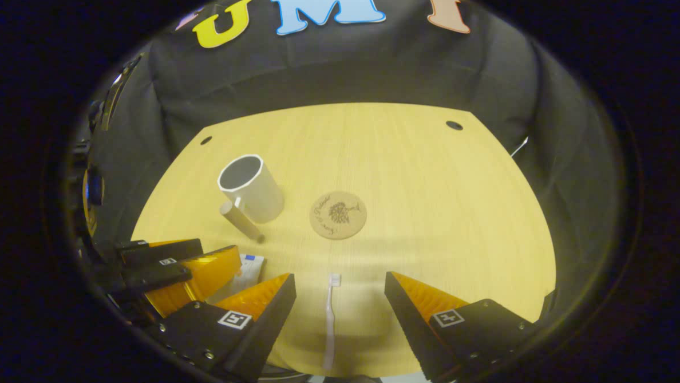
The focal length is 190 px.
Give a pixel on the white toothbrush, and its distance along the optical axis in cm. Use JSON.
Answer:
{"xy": [331, 320], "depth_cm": 18.4}

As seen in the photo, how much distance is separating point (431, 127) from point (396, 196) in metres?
0.304

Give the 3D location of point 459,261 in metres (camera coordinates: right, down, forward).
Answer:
(0.187, 0.121, 0.223)

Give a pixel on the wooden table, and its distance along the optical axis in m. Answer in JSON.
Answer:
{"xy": [433, 205], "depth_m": 0.294}

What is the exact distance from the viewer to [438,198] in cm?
30.2

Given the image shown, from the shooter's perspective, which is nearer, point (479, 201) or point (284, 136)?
point (479, 201)

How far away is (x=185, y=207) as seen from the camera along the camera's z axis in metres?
0.355

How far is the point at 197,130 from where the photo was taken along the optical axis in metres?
0.700

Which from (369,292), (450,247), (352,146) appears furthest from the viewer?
(352,146)

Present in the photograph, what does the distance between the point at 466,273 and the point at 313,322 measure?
0.792 feet

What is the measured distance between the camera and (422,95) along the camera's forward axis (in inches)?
19.28

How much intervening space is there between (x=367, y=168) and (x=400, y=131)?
0.182 meters

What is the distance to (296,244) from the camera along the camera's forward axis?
269 mm

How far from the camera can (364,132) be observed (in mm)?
451

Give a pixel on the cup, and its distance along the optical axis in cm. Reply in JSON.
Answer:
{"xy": [252, 186], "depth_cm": 23.2}

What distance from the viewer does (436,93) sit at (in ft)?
1.527

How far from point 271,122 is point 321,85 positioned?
226mm

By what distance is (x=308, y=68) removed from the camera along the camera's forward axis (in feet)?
1.557

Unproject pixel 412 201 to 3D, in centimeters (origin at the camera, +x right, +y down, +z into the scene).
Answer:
(12.8, 2.0, 30.5)

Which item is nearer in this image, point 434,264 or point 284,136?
point 434,264
